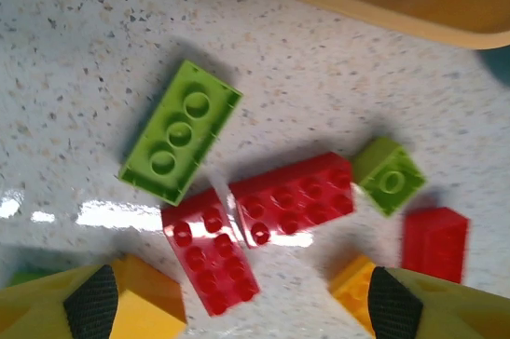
1. Pushing it toward the image centre, which direction does the yellow brick at pixel (149, 320) go: left or right?
right
2. If this picture were rotated 90 degrees clockwise, which of the yellow brick at pixel (149, 320) or the green brick at pixel (195, 108) would be further left?
the yellow brick
3. If the image is covered over from the top downward, is the yellow brick at pixel (149, 320) hidden before the green brick at pixel (195, 108)?
no
4. Because of the yellow brick at pixel (149, 320), which side of the frame is the safe lane, right or left?
right
